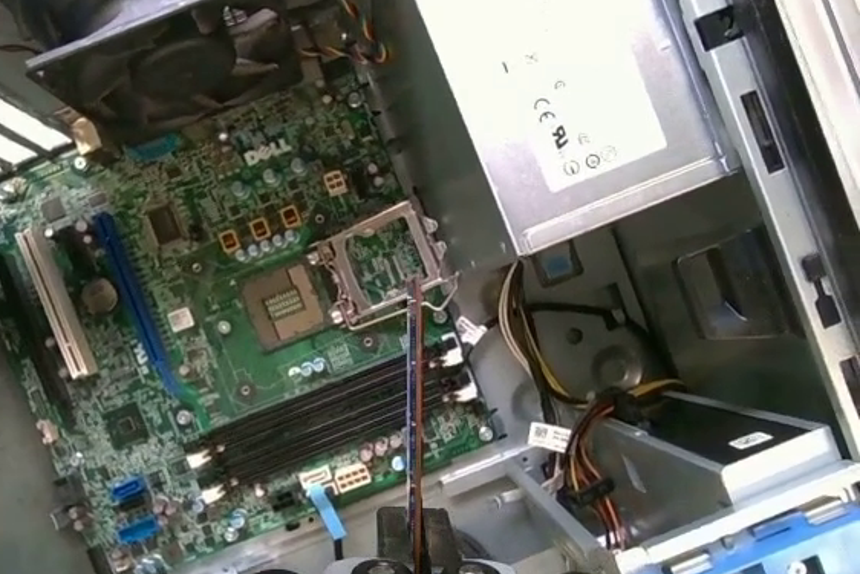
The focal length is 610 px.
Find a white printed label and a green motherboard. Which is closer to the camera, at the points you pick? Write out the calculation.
White printed label: at (589, 110), depth ≈ 20.2 cm
Green motherboard: at (205, 386), depth ≈ 34.7 cm
Compare the depths: 20.2 < 34.7
Closer to the camera: white printed label
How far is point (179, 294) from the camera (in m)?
0.35
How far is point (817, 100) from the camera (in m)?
0.19
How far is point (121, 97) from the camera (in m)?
0.25
